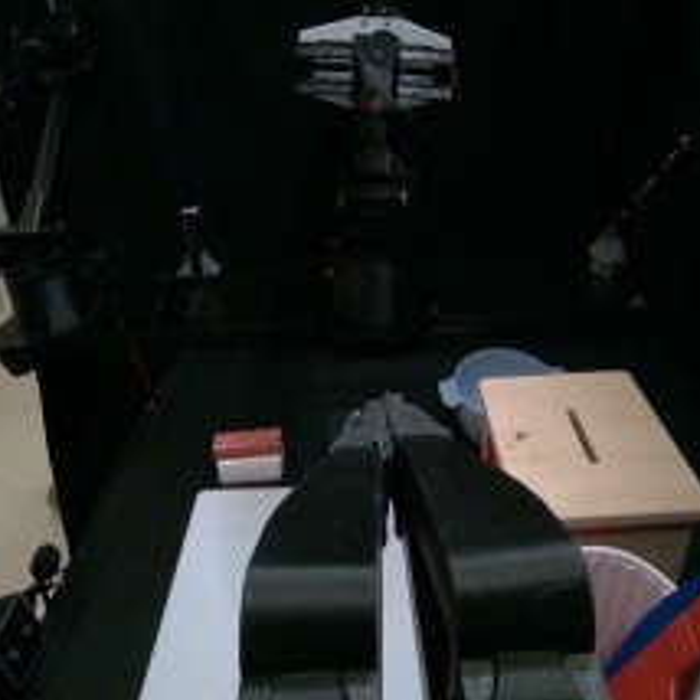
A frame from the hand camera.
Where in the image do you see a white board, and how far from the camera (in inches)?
(201, 626), 17.9 in
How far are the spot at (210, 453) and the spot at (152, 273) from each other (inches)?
I get 17.3 in.
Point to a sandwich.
There isn't a sandwich in this view.
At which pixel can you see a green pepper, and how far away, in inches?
I don't see any green pepper in this image.
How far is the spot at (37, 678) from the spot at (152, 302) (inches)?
Somewhere around 22.9 in.
